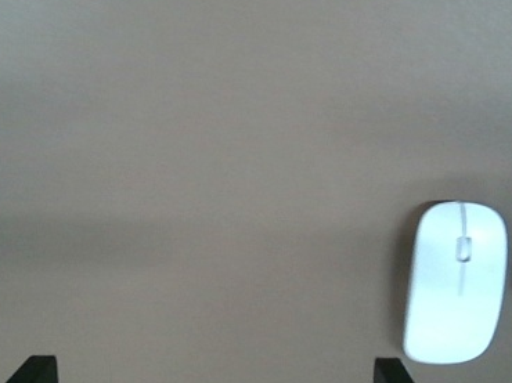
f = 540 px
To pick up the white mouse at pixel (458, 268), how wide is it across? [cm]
5.7 cm
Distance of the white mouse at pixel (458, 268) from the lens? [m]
0.332 m
